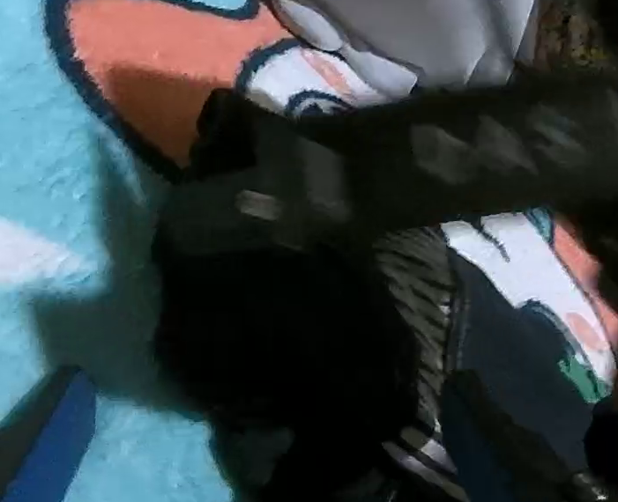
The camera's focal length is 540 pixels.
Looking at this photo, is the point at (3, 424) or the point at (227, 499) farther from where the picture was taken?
point at (227, 499)
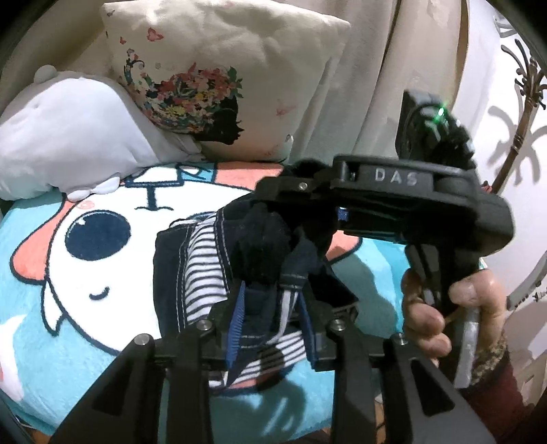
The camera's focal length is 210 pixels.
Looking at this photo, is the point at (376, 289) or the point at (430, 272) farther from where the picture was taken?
point at (376, 289)
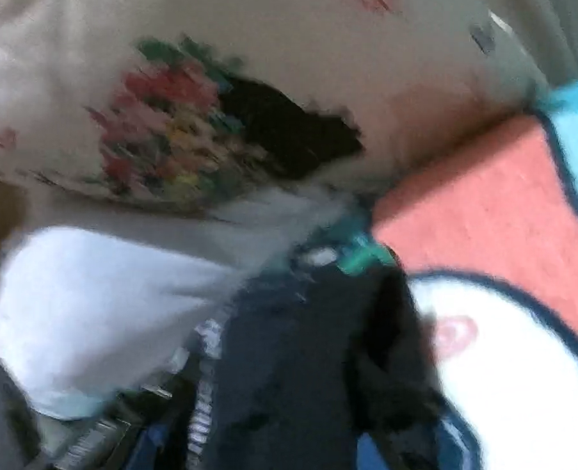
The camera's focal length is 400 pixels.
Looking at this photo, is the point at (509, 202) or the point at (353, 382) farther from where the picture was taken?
point at (509, 202)
